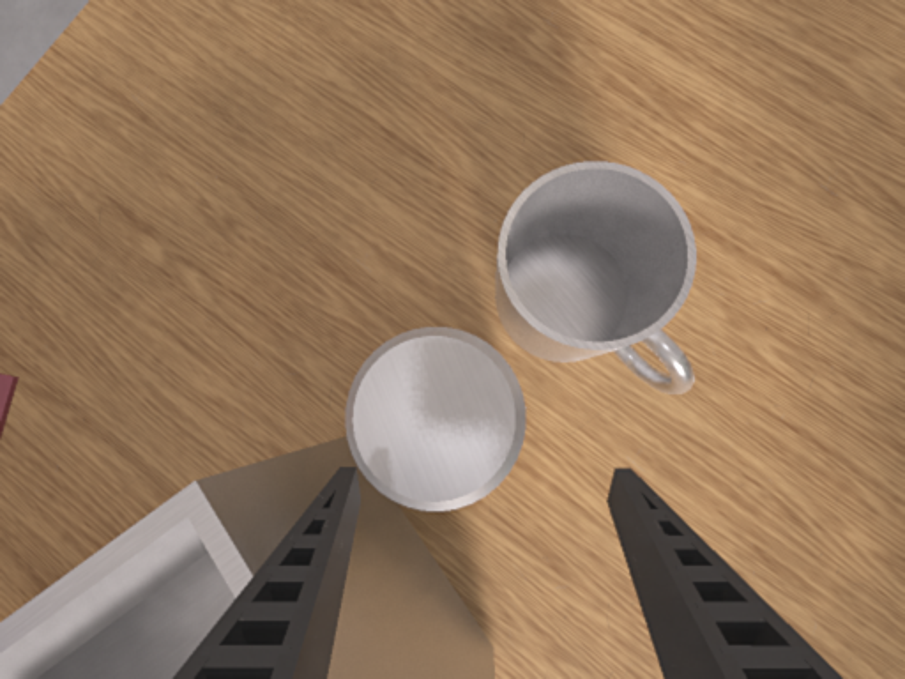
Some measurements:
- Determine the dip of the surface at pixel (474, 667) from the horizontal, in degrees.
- 90°.
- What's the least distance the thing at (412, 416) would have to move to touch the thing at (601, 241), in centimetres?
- 2.1cm.
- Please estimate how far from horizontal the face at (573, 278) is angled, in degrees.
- 0°.
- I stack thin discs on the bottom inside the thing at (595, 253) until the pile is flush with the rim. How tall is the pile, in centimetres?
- 8.2cm.
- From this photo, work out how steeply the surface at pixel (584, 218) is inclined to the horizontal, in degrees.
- 89°.
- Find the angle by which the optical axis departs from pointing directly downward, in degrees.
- 8°.
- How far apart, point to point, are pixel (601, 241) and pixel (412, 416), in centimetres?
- 18.0cm.
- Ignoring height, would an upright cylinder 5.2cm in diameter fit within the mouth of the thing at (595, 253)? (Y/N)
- Y.
